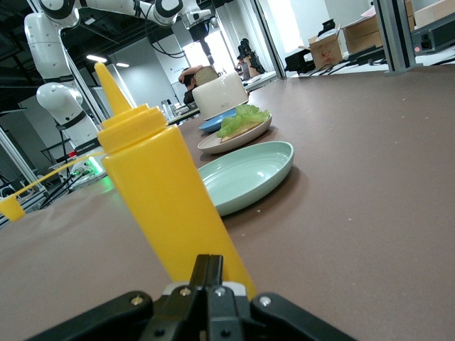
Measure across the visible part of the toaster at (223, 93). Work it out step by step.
Physical span ≈ 22.2 cm
Edges: (197, 105), (243, 85)
Apparent span = √((243 - 197)² + (105 - 85)²) = 50 px
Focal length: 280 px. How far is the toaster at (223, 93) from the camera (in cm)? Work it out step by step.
Distance from the camera = focal length · physical span / apparent span = 280 · 22.2 / 50 = 124.3 cm
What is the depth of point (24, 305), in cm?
34.5
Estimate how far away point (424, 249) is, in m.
0.175
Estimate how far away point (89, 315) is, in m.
0.101
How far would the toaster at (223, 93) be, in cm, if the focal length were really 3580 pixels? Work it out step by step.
Distance from the camera = focal length · physical span / apparent span = 3580 · 22.2 / 50 = 1589.5 cm
